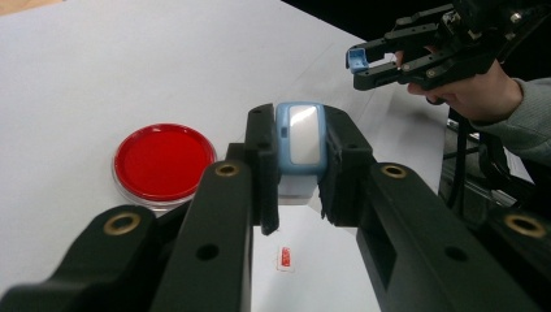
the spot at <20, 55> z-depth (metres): 0.273
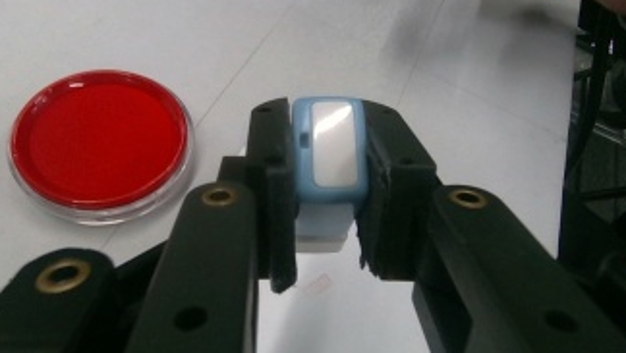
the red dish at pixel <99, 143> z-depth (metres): 0.185
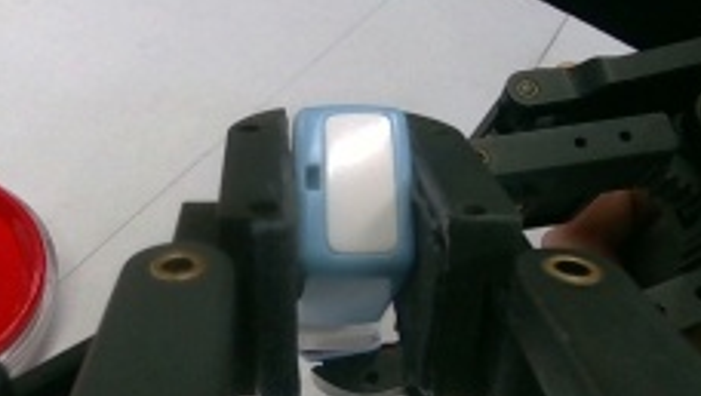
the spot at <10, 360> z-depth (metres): 0.170
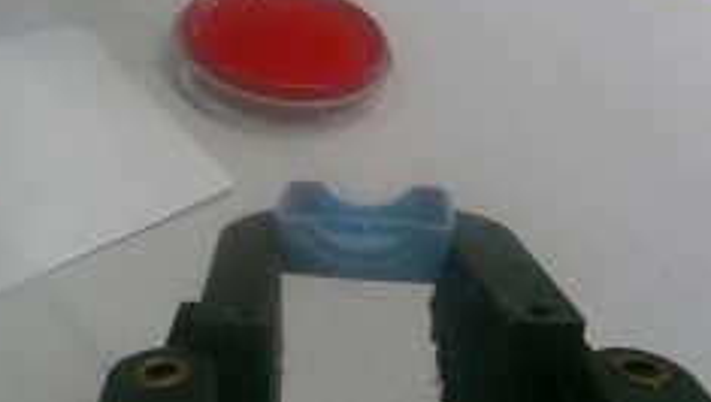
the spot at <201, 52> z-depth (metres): 0.222
